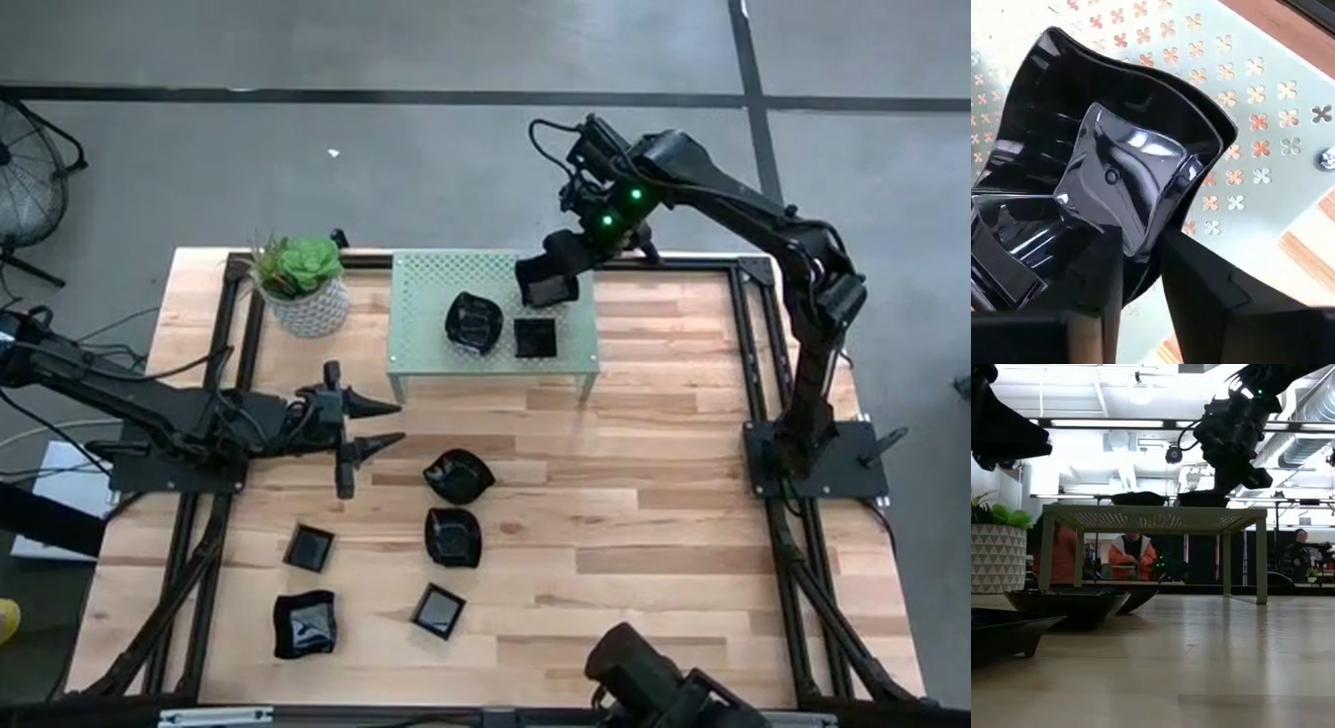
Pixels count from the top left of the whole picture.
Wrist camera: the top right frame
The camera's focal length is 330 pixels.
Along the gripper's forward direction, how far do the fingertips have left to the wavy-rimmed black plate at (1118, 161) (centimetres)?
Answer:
1.2 centimetres
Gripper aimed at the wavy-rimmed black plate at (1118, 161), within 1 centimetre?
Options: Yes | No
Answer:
No
